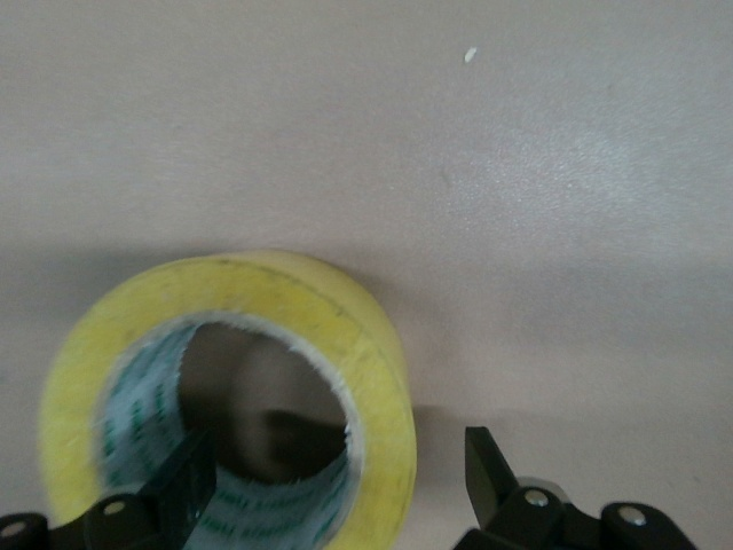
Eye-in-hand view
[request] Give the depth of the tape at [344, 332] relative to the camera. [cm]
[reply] The tape at [344, 332] sits about 11.2 cm away.
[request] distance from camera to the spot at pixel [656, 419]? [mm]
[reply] Maybe 158 mm.
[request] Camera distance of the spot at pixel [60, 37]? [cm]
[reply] Maybe 15.5 cm.
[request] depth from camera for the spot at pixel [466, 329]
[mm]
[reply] I'd estimate 158 mm.
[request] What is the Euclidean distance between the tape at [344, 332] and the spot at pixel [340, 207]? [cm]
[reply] 5.9 cm or so.
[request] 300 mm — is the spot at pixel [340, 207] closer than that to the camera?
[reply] yes
